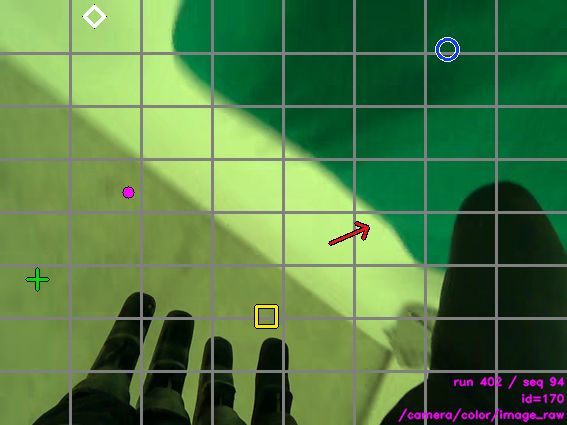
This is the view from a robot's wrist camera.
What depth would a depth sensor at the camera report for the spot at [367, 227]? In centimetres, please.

37.9

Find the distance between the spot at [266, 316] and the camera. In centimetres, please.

74.2

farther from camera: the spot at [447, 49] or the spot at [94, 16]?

spot at [94, 16]

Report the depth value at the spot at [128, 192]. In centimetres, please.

60.5

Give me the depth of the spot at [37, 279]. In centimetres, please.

53.1

